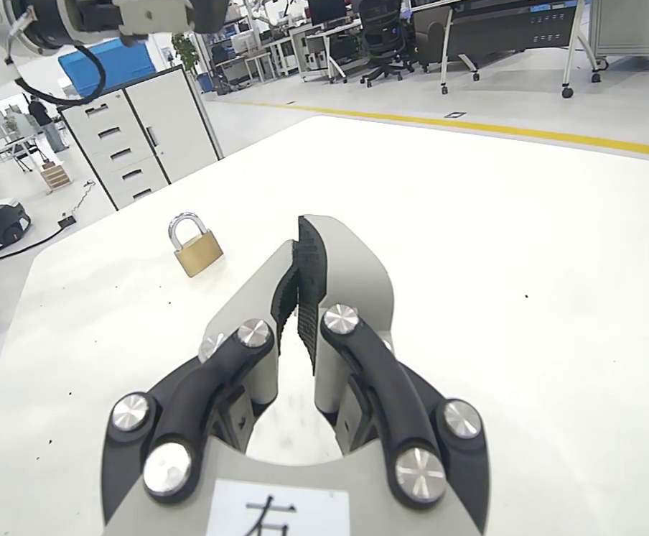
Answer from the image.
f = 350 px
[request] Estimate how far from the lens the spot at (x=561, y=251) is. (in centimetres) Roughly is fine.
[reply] Around 25 cm
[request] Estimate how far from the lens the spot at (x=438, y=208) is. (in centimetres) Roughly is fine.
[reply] Around 32 cm
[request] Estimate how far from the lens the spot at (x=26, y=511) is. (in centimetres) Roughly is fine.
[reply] Around 19 cm
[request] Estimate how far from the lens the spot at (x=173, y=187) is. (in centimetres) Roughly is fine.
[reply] Around 60 cm
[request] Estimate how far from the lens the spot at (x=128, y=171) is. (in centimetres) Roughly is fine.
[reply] Around 219 cm
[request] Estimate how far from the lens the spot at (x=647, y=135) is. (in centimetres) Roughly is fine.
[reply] Around 166 cm
